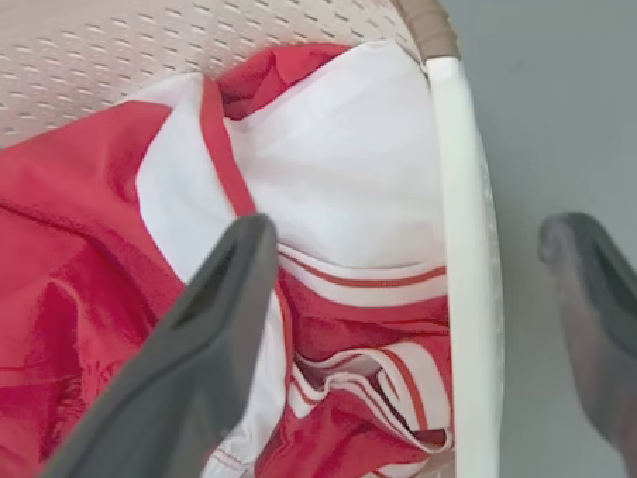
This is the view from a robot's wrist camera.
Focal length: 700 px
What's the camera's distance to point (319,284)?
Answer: 28.0 cm
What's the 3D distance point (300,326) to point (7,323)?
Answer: 11.6 cm
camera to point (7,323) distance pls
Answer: 29.2 cm
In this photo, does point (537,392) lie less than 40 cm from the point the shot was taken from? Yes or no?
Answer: yes
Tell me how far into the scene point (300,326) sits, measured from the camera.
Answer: 29.4 cm
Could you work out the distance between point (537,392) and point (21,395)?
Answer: 21.9 cm
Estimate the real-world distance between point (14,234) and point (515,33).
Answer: 23.5 cm
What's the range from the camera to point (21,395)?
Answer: 30.9 cm
